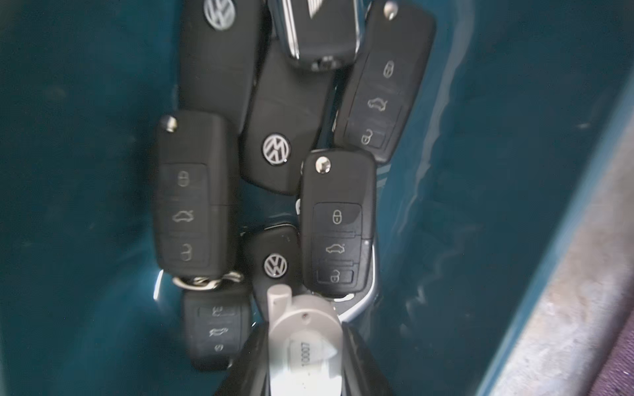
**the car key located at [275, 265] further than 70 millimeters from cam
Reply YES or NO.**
YES

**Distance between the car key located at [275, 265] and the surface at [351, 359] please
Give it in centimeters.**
Roughly 4.9 centimeters

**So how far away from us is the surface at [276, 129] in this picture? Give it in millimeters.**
Roughly 94 millimeters

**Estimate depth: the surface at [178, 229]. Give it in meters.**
Roughly 0.085 meters

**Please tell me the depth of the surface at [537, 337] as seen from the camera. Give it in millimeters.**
Roughly 151 millimeters

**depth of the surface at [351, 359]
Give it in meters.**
Roughly 0.072 meters

